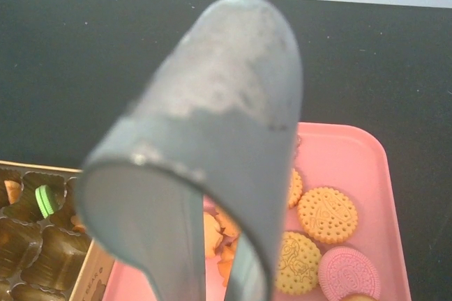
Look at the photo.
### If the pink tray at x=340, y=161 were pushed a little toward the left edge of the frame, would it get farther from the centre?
No

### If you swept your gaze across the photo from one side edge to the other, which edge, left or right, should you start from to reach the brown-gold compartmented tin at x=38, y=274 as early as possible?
Left

